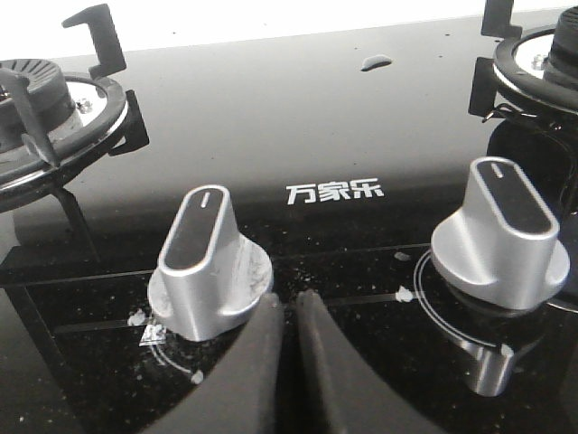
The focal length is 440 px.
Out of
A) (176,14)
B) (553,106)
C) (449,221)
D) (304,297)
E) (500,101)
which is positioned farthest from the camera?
(176,14)

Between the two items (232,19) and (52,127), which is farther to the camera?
(232,19)

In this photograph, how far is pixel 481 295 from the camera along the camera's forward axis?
142 millimetres

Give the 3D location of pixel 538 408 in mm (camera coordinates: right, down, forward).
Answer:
(71, 59, 128)

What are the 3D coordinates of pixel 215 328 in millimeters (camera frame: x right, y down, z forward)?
(-23, 40, 139)

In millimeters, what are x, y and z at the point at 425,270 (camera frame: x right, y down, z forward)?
(53, 28, 174)

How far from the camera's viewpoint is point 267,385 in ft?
0.230

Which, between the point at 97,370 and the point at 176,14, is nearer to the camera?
the point at 97,370

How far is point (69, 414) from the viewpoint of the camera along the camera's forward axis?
0.140 meters

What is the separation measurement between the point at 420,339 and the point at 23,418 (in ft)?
0.426

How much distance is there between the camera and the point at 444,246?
0.502ft

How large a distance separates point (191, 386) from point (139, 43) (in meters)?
0.479

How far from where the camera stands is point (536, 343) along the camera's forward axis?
0.144 m

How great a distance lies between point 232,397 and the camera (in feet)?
0.211

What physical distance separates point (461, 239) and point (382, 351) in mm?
46

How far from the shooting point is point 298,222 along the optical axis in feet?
0.677

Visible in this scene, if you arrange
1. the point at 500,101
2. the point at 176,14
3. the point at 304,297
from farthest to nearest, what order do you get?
the point at 176,14
the point at 500,101
the point at 304,297

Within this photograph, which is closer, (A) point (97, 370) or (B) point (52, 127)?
(A) point (97, 370)

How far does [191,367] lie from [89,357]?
1.49 inches

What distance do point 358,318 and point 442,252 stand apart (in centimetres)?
3.7

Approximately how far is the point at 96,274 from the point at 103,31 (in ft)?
0.749

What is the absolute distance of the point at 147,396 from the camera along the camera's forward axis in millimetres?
143

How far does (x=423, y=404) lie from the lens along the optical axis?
0.132 metres
